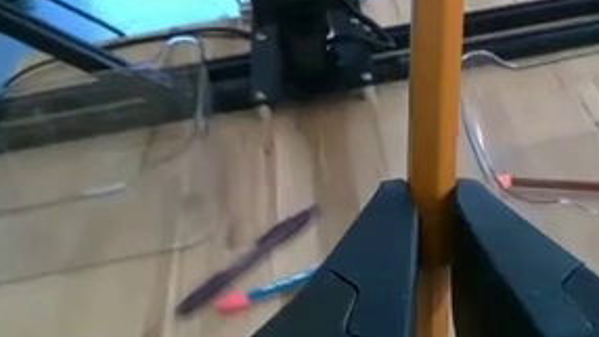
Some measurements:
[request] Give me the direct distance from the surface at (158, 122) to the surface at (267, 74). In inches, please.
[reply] 4.8 in
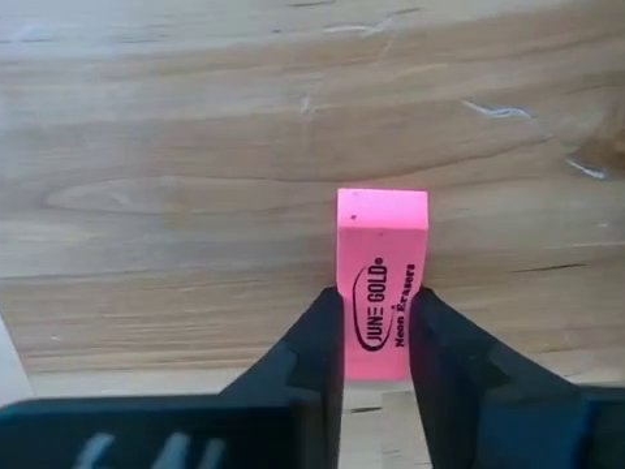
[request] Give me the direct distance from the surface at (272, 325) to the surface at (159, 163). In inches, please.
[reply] 1.9 in
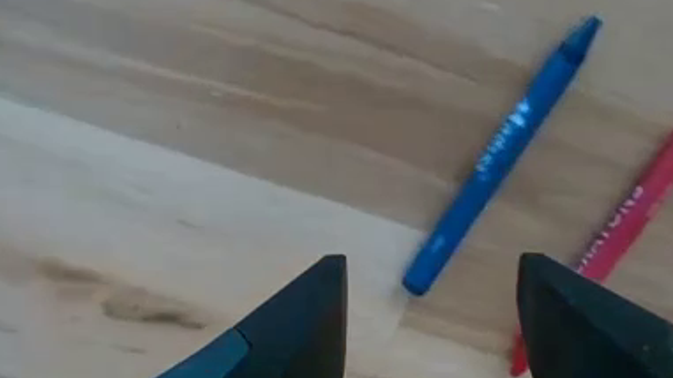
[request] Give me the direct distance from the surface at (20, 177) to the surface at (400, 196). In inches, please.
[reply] 4.1 in
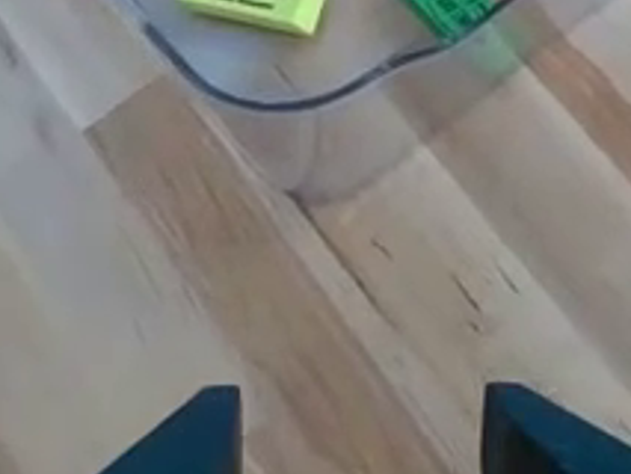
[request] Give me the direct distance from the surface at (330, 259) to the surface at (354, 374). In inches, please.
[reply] 1.5 in
